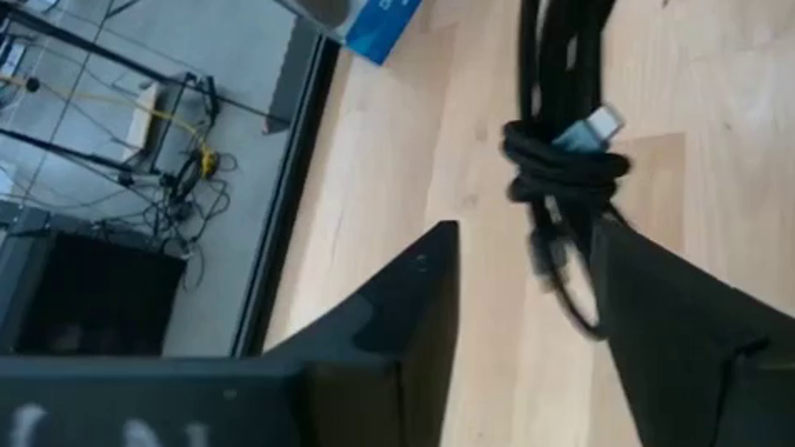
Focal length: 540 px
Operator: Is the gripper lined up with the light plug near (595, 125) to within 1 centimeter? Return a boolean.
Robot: False
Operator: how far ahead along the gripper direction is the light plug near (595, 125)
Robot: About 38 millimeters
